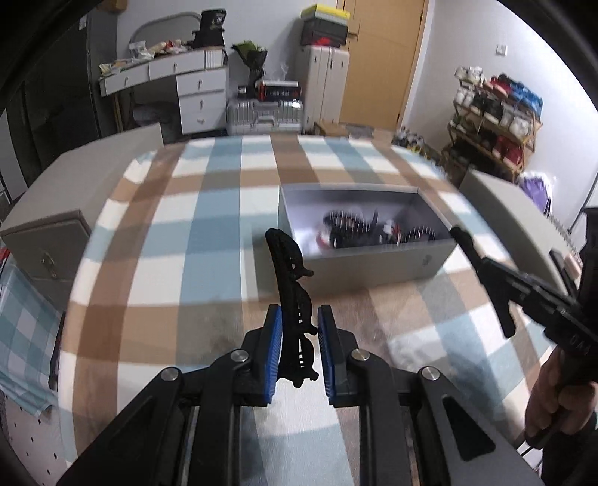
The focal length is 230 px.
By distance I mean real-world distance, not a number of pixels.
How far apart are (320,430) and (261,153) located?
448mm

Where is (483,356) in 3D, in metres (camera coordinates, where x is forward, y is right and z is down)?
(0.182, 0.210, 0.115)

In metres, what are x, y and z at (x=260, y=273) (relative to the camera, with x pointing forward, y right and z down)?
(0.234, -0.040, 0.018)

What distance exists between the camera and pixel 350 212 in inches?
10.70

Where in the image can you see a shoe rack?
[493, 115]

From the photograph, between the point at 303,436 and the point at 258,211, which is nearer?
the point at 303,436

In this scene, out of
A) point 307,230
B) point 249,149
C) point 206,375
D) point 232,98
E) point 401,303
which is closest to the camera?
point 206,375

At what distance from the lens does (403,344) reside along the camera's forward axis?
194 millimetres

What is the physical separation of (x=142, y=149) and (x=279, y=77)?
1.369 meters

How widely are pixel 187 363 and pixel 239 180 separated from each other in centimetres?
27.9

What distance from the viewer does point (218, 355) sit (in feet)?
0.565

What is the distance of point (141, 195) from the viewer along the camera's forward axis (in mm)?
306

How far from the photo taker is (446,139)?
1.561m

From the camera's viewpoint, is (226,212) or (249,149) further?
(249,149)

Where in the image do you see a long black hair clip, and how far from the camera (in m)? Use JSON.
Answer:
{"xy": [290, 277], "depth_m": 0.128}

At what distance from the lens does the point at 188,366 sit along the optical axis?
0.161 metres

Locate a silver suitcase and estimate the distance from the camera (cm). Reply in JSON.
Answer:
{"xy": [265, 115], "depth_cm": 119.4}

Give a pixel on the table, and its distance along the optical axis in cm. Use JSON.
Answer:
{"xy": [209, 231], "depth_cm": 26.5}

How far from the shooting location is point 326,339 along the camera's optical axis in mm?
91

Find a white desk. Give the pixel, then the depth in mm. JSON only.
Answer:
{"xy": [190, 83], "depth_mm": 1068}

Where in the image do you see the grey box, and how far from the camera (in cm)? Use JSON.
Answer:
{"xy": [374, 268], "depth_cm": 20.4}

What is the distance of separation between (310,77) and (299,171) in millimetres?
1318

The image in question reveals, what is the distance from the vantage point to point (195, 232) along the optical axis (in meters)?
0.262
